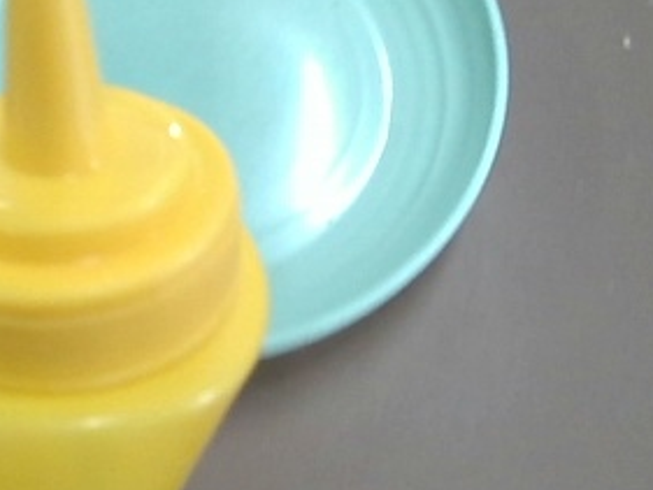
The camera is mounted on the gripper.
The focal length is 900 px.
[request] At what distance from the camera does the surface at 147,196 appear? (Unit: cm)
[reply] The surface at 147,196 sits about 9.6 cm away.
[request] Does the surface at 135,349 fall at a range of less than 5 cm from the camera? Write 1 for yes and 0 for no.
[reply] 0
[request] Need depth of the surface at 214,486 from the camera. (Unit: cm)
[reply] Around 25.2 cm.
[request] how about the surface at 354,456, is it farther than 20 cm from the camera
Write 1 for yes and 0 for no.
[reply] 1
[request] Let me know the depth of the surface at 554,126. (Unit: cm)
[reply] 30.2 cm, roughly.
[request] distance the surface at 554,117 and the surface at 354,456
(Unit: cm)
[reply] It's about 12.7 cm.
